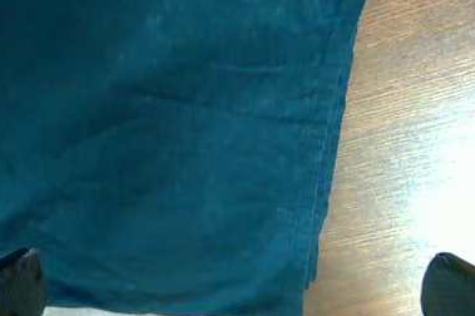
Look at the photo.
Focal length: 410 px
What is the remaining forward travel for the fingers to reach the dark blue garment at [93, 44], in cm? Answer: 20.8
State the lateral offset of the dark blue garment at [93, 44] with respect to the gripper tips. I need it in cm. Answer: 9.9 to the left
I'm the arm. In my wrist camera, how far is the dark blue garment at [93, 44] above or below where I'm pointing, in cm? Answer: 0.3 up
